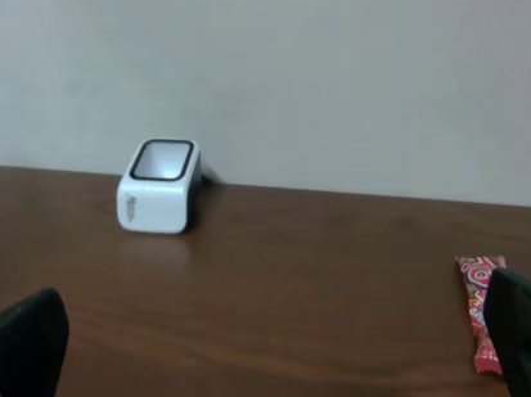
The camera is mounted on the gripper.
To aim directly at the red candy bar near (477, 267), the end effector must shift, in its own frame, down.
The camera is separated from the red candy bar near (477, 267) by 41.9 centimetres.
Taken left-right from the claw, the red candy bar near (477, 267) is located 21.4 centimetres right.
